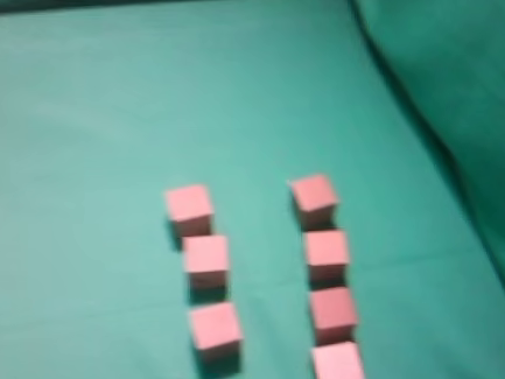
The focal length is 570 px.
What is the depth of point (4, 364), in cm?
39.7
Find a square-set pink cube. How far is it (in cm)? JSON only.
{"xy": [190, 206], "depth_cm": 44.5}
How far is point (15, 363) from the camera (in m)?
0.398
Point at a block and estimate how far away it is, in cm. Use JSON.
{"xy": [332, 306], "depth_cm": 41.5}
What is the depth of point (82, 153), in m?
0.488
